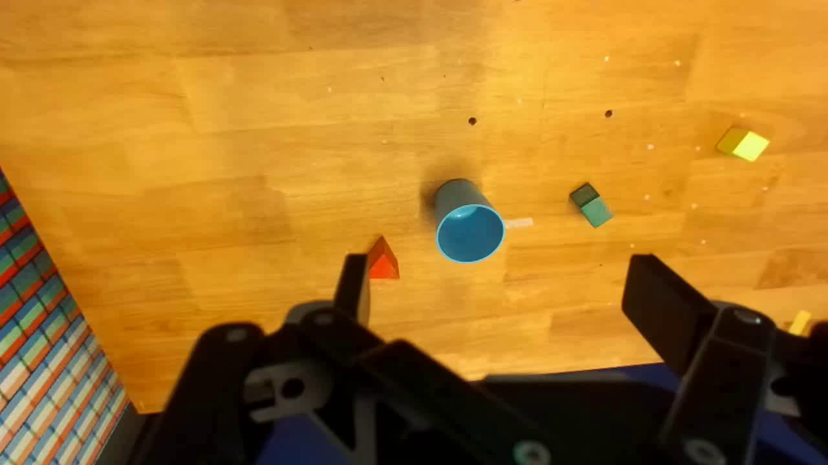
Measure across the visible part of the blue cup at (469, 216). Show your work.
True span ≈ 9.8 cm
Edge pixels: (468, 180), (471, 262)
Span in the image = √((471 - 468)² + (262 - 180)²) = 82 px
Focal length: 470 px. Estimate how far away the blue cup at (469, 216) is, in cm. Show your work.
Depth = focal length × true span / span in the image = 470 × 9.8 / 82 = 56.2 cm
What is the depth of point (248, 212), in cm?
57.7
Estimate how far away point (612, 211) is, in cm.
61.7
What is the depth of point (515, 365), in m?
0.752
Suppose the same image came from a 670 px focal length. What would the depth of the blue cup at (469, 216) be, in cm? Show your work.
Depth = focal length × true span / span in the image = 670 × 9.8 / 82 = 80.1 cm
